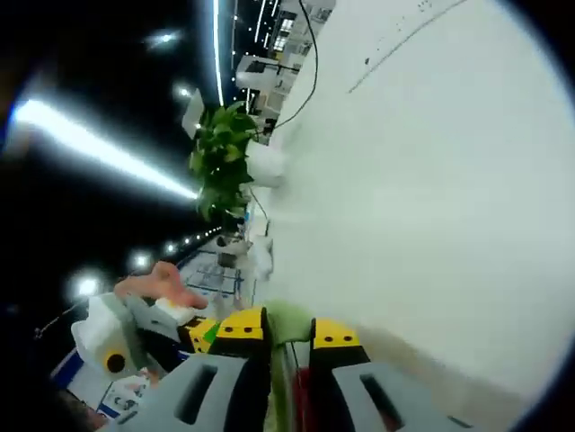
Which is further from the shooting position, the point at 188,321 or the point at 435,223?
the point at 188,321

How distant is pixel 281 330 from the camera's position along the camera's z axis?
0.104 m

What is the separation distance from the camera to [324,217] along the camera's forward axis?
24.3cm

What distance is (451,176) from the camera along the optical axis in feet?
0.255

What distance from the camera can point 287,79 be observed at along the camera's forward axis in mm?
3100

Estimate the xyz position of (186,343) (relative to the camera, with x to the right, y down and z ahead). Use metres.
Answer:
(-0.081, 0.088, 0.101)

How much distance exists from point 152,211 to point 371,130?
13.898 ft

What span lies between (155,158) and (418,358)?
400.2 cm

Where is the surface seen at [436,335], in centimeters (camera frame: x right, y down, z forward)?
(7.4, 6.0, 6.7)

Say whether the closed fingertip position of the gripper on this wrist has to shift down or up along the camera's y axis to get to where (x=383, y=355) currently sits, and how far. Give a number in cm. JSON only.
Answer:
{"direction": "down", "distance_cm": 3.6}

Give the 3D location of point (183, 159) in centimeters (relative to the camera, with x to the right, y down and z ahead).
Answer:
(-267.6, -148.3, 371.9)

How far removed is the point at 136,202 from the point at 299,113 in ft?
11.399

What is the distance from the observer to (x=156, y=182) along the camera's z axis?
292.2 cm

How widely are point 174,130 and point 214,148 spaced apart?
3772 mm

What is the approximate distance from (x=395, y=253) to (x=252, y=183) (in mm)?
549

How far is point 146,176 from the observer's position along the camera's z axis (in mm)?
2563

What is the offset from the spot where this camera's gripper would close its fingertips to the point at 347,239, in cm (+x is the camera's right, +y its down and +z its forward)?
(3.7, -3.9, 5.3)

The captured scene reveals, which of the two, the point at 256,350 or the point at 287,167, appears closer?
the point at 256,350

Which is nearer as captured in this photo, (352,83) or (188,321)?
(188,321)

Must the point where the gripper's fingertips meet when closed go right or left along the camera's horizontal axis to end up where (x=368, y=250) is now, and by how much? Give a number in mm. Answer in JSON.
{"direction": "right", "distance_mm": 46}

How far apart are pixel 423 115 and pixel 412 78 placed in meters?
0.043

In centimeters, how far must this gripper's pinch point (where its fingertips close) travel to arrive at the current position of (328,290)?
7.4

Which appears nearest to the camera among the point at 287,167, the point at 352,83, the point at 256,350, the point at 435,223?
the point at 256,350

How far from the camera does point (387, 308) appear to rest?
0.110 m

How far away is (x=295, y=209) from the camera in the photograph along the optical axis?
0.387 m

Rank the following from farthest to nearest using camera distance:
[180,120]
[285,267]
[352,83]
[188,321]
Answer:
[180,120] > [285,267] > [352,83] > [188,321]

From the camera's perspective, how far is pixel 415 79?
0.097 metres
